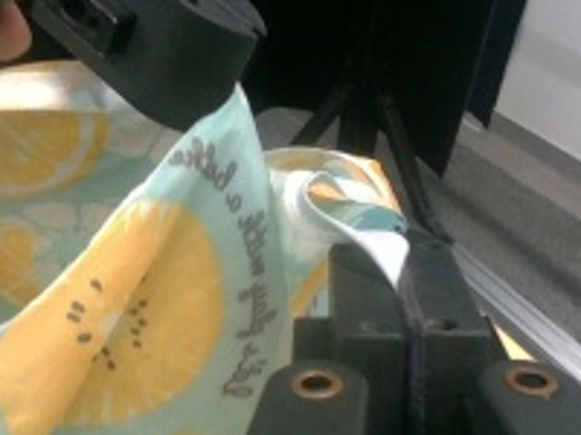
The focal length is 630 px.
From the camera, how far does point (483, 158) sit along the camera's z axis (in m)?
1.882

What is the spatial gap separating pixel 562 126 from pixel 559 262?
1.516ft

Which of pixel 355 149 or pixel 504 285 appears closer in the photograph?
pixel 504 285

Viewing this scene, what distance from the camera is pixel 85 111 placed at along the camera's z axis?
0.525 ft

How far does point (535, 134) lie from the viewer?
187.5 centimetres

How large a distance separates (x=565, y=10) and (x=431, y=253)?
1785mm

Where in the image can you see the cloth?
(76, 320)

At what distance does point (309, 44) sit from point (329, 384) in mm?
1651

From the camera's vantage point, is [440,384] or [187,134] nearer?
[440,384]

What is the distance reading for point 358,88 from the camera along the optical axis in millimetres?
1640

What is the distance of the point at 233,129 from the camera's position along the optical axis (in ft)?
0.358

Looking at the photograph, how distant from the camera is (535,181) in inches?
70.77

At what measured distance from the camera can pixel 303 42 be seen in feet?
5.388

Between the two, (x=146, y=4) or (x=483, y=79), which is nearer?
(x=146, y=4)

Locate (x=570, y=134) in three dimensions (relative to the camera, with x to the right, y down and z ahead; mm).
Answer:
(804, -237, 1772)

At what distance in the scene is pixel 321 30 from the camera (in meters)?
1.642

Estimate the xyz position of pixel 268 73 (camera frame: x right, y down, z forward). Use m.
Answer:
(-0.053, -0.373, 1.669)

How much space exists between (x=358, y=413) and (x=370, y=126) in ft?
5.531
